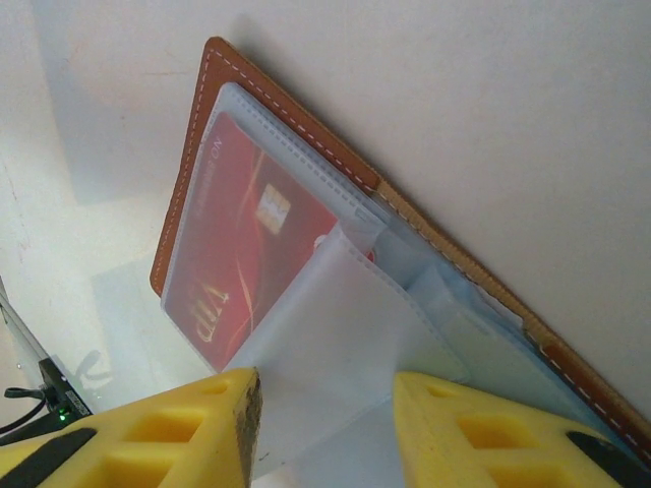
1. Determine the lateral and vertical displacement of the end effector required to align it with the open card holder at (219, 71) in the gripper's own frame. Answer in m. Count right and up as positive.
[-0.028, 0.066]
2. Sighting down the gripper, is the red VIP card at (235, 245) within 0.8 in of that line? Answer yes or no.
No.
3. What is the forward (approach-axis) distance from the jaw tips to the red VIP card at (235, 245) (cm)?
3.3
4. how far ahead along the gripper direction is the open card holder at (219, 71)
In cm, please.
4.1
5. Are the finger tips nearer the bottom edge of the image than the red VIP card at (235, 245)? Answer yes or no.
Yes.
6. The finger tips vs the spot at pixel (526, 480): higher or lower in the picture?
Higher.
